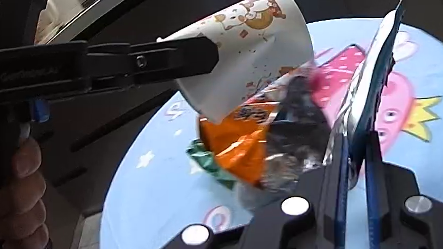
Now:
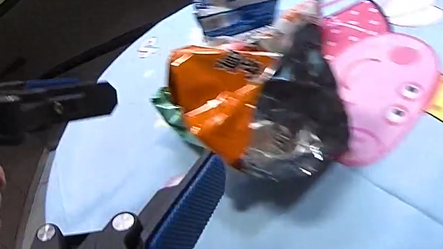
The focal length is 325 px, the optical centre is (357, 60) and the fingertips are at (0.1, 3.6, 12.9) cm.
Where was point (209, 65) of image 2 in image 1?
[230, 117]
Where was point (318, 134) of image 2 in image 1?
[319, 159]
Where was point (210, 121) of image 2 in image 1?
[234, 157]
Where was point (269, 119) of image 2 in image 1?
[280, 152]
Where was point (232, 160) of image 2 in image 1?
[253, 182]
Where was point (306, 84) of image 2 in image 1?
[306, 123]
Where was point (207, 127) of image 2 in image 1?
[233, 161]
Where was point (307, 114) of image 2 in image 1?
[310, 146]
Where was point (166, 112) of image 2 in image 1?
[200, 159]
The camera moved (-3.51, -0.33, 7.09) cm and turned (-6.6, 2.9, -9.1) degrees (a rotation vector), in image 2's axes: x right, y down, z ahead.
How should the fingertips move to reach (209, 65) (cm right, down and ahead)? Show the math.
Same point in image 1: (230, 117)
Lens distortion: too large to triangulate
Estimated depth ≈ 21.1 cm
Right of the camera ≈ -10.3 cm
Down from the camera ≈ 0.4 cm
From the fingertips = (right, down, depth) - fingertips = (-10.3, 0.4, 21.1) - (0.1, 3.6, 12.9) = (-10.4, -3.2, 8.2) cm
Between the fingers? no
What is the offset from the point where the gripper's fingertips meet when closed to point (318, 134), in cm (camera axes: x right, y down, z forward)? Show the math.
Same point in image 1: (319, 159)
Lens distortion: too large to triangulate
Estimated depth ≈ 21.7 cm
Right of the camera = (x - centre x) * depth / focal length = (318 - 357) * 21.7 / 325 = -2.6 cm
Down from the camera = (y - centre y) * depth / focal length = (134 - 60) * 21.7 / 325 = 4.9 cm
From the fingertips = (right, down, depth) - fingertips = (-2.6, 4.9, 21.7) - (0.1, 3.6, 12.9) = (-2.7, 1.3, 8.8) cm
Between the fingers? no
